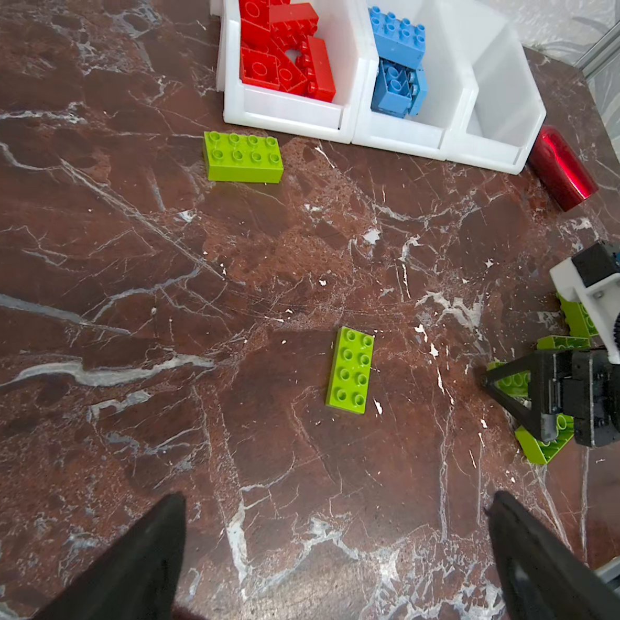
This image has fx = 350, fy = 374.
Take the lime green lego at (242, 158) as the reference point: in the frame, is the blue lego at (399, 37) up or down from it? up
Which direction, right or left, would a robot push the blue lego at (399, 37) to get it to the red bottle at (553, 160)? right
The green brick at (581, 330) is the target. Which way does the lime green lego at (242, 158) have to move in the image to reach it, right or left? right
If someone slid the red bottle over to the blue lego at (399, 37), would it travel up or down in the frame? up
The lime green lego at (242, 158) won't move. To reach it, does the green brick at (581, 330) go up or down in the image? up
